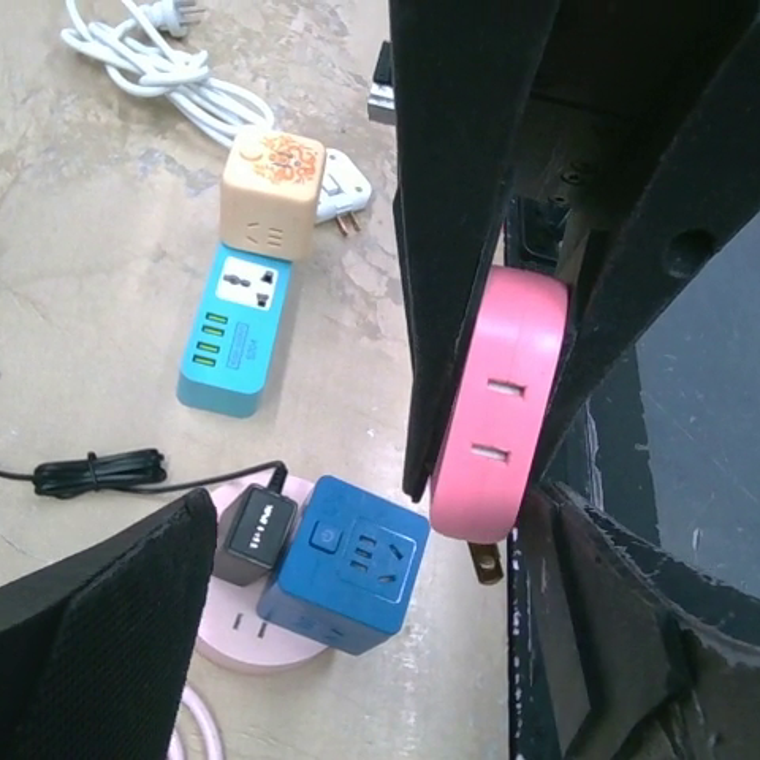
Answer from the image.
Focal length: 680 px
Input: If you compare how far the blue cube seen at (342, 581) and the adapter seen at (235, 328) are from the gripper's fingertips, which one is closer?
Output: blue cube
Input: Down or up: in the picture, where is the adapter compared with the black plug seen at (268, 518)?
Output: up
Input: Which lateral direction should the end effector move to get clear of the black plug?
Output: right
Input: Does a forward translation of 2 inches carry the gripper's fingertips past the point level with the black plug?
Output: Nope
